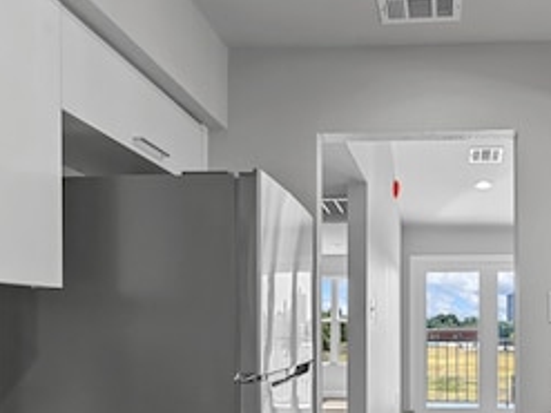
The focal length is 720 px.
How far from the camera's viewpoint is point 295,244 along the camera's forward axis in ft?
7.97

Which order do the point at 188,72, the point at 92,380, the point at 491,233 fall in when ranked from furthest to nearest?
1. the point at 491,233
2. the point at 188,72
3. the point at 92,380

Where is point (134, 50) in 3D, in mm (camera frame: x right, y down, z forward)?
(-387, -437, 2251)

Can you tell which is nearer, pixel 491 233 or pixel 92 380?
pixel 92 380

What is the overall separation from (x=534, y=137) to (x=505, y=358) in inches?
234

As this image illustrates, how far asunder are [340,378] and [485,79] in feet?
24.7

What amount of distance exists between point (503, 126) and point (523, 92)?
0.52ft

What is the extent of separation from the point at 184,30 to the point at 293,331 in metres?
1.09

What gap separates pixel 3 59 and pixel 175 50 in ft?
3.10

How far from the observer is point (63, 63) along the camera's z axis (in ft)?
6.25

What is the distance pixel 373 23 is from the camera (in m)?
2.81

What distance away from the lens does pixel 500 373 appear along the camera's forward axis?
8.11 meters

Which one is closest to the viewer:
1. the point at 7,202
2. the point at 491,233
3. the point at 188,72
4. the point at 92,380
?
the point at 7,202

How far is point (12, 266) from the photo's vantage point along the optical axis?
163 centimetres

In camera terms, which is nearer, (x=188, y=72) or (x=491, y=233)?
(x=188, y=72)

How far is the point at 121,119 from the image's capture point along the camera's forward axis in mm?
2221

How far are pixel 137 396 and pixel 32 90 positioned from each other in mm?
805

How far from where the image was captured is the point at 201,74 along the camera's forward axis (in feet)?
9.22

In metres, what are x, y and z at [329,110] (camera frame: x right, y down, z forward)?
(0.24, -0.39, 3.05)

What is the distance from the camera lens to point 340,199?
5250 millimetres

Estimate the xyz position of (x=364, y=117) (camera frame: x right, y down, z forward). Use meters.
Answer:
(0.38, -0.36, 3.02)

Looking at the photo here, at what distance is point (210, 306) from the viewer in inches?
77.4
